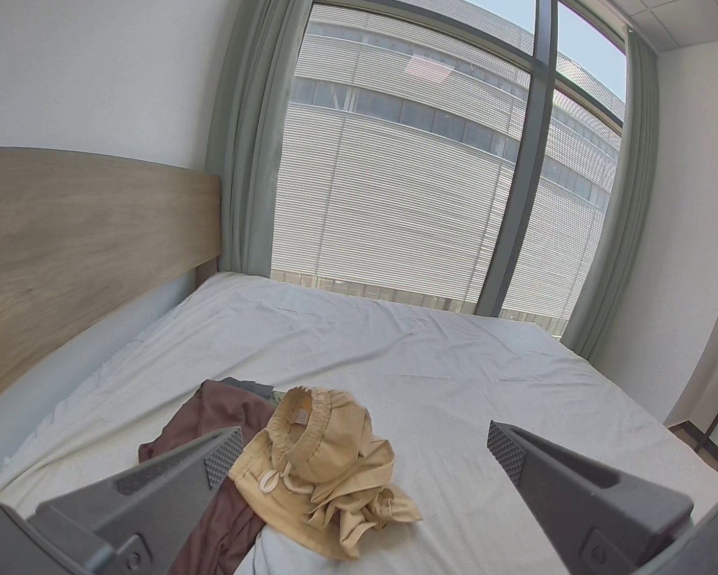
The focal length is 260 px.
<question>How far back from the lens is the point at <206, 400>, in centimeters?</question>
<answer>About 42 cm.</answer>
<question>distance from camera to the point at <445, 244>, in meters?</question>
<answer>About 1.52 m.</answer>
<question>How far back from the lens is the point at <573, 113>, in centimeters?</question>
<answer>About 126 cm.</answer>
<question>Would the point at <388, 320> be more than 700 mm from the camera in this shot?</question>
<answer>Yes.</answer>
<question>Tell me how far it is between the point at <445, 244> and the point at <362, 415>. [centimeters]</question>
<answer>About 133 cm.</answer>
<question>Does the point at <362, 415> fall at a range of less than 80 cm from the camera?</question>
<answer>Yes.</answer>
